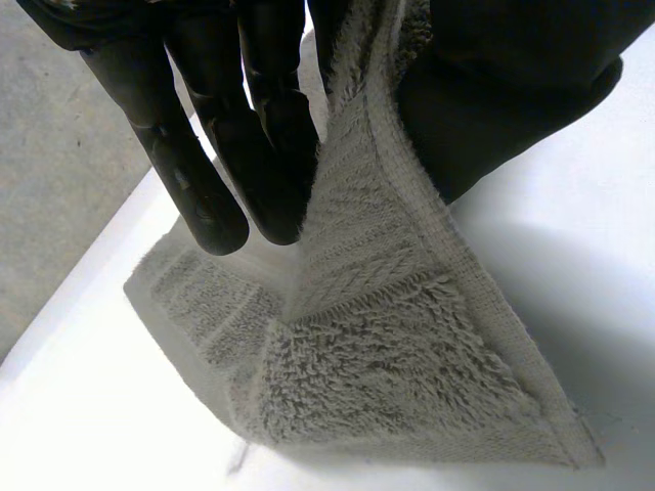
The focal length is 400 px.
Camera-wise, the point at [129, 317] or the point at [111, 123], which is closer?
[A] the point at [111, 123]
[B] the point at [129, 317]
[B]
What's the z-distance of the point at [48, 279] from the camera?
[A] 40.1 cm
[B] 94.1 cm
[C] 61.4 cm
[C]
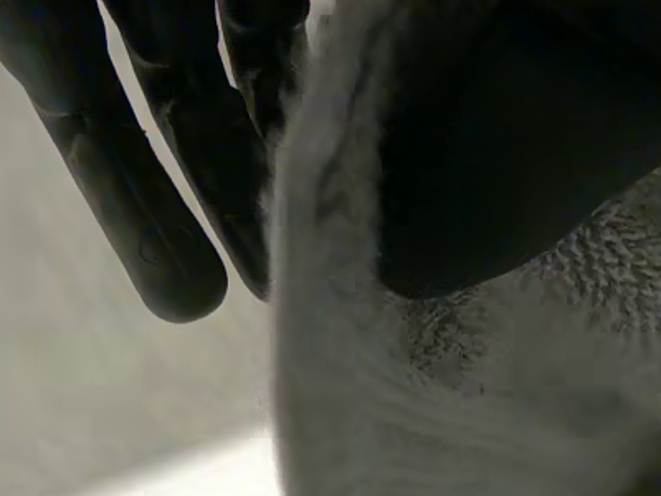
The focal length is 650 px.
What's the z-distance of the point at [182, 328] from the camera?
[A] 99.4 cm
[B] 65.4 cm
[B]
